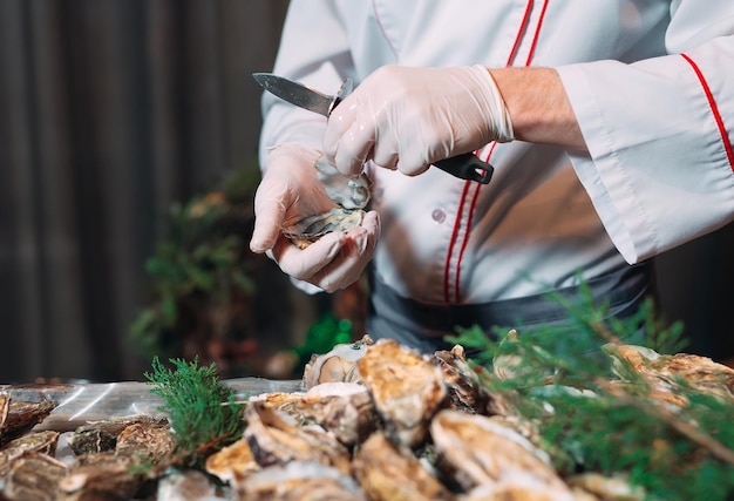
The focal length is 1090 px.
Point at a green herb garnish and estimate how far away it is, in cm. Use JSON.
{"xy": [197, 406], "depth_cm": 69.0}
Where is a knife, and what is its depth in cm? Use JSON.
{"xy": [332, 101], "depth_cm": 88.4}
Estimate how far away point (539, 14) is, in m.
0.91
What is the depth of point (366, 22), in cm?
100.0
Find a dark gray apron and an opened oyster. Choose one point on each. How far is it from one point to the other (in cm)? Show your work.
Dark gray apron: at (500, 312), depth ≈ 99.1 cm
Opened oyster: at (338, 215), depth ≈ 93.3 cm
Gap in the image plane ≈ 16.9 cm
Depth gap = 99.1 − 93.3 = 5.8 cm
Straight-line distance = √(gap in the image plane² + depth gap²) = √(16.9² + 5.8²) = 17.9 cm
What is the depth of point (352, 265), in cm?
89.3
